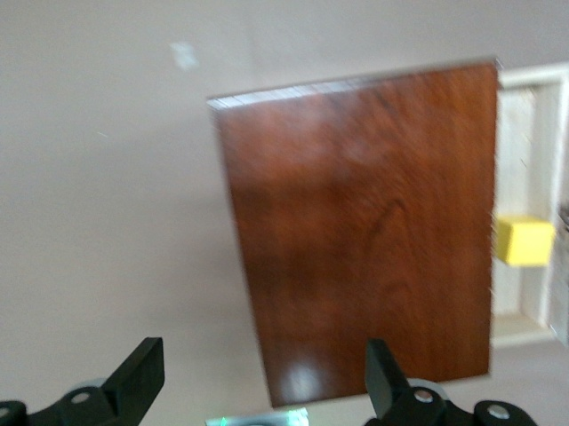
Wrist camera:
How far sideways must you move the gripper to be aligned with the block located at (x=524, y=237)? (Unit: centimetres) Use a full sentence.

In the left-right direction, the block located at (x=524, y=237) is displaced from the claw by 28.5 centimetres to the right.

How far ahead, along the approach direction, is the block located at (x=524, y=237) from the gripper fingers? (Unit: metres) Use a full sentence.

Counting only the direction the gripper points, the block located at (x=524, y=237) is ahead of the jaw tips by 0.234 metres.

